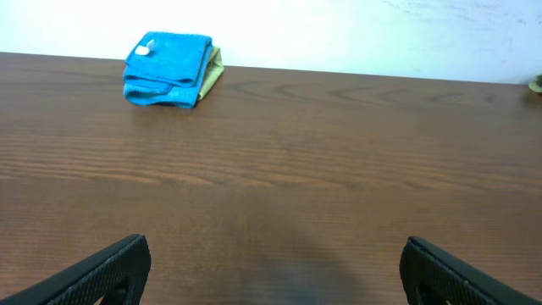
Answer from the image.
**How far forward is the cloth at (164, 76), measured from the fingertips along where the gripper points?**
37.0cm

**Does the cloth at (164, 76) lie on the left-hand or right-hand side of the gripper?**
left

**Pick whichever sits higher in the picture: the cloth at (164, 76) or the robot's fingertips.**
the cloth at (164, 76)

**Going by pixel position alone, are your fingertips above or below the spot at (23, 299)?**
above

